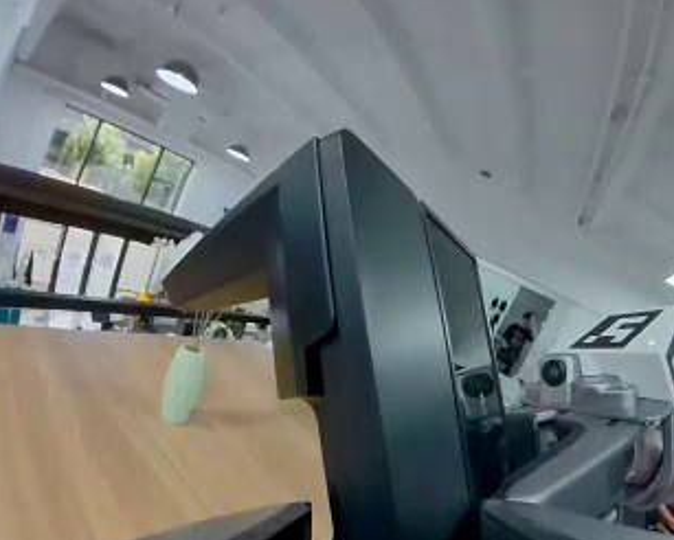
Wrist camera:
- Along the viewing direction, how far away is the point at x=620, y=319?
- 0.175 m
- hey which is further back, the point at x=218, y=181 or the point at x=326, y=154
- The point at x=218, y=181
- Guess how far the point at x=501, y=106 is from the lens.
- 3.509 m
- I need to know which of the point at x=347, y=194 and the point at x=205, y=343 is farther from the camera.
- The point at x=205, y=343
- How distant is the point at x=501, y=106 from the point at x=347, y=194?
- 4.329 m
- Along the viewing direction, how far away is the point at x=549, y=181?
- 4.183 m
